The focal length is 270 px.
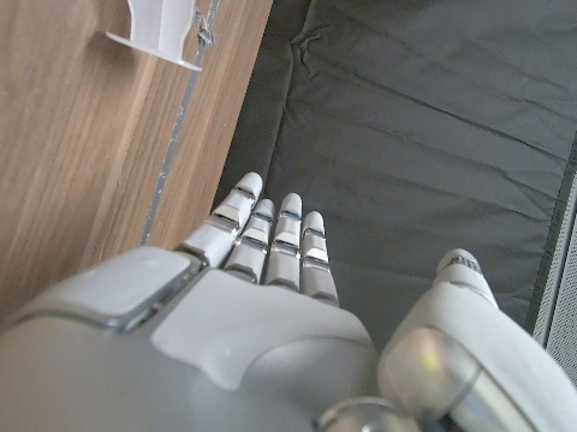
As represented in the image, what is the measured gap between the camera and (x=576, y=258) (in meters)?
1.053

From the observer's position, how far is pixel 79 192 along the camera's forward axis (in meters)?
0.188

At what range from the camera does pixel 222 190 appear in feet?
1.875

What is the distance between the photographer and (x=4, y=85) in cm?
12.8

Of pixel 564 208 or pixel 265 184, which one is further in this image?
pixel 564 208

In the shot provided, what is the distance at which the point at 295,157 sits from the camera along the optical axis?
581 millimetres

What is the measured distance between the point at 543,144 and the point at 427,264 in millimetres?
433

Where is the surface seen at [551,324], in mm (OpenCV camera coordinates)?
(1189, 455, 1070)

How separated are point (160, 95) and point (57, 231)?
132 mm

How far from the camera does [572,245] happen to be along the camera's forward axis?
1066 mm

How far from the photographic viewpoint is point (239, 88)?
1.663 feet

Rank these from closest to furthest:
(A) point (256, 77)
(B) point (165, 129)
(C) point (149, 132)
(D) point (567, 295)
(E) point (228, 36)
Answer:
1. (C) point (149, 132)
2. (B) point (165, 129)
3. (E) point (228, 36)
4. (A) point (256, 77)
5. (D) point (567, 295)

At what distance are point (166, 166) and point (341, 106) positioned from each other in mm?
418

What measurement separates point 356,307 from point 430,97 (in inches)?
19.27

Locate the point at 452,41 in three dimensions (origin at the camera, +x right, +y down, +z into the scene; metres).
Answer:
(0.394, -0.386, 0.611)

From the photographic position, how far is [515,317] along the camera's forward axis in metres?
0.636

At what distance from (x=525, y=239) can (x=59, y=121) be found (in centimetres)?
88.5

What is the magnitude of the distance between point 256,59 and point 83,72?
0.471 metres

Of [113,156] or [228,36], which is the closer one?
[113,156]

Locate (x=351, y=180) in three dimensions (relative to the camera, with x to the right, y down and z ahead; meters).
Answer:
(0.145, -0.073, 0.592)

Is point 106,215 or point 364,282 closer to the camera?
point 106,215

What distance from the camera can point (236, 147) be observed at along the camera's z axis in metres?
0.572

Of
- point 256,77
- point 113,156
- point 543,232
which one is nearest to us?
point 113,156
